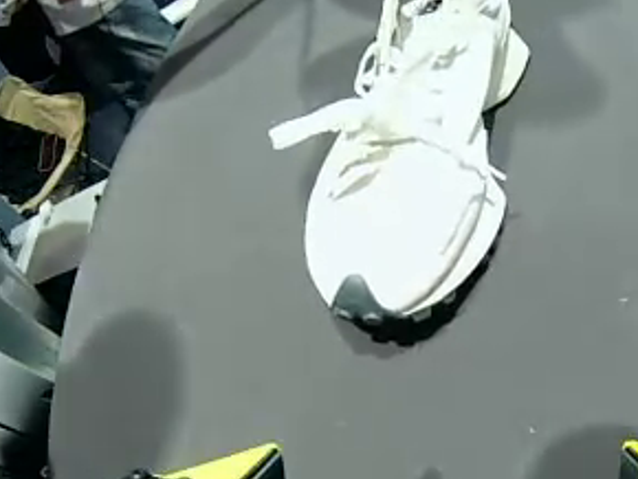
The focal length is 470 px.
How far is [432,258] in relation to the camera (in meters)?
0.218

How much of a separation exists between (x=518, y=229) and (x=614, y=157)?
0.299 ft

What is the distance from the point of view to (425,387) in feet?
0.737

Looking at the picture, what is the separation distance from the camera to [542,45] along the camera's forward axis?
35.3 cm

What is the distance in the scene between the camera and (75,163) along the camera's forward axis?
1756mm

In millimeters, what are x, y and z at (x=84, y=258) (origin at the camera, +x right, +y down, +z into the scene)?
(-229, 12, 409)

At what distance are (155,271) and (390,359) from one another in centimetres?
20.8

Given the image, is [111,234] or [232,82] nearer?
[111,234]

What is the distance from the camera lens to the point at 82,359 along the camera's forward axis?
0.337 m

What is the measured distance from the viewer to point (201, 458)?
25.0cm

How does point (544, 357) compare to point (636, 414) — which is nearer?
point (636, 414)

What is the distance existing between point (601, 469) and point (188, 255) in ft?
1.003

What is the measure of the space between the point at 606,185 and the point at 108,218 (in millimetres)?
424

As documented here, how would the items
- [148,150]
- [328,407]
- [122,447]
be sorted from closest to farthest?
[328,407], [122,447], [148,150]

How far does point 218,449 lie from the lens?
0.250 m

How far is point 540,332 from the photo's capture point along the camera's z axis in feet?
0.710

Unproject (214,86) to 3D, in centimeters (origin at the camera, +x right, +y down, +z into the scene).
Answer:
(-12.3, -16.7, 49.2)
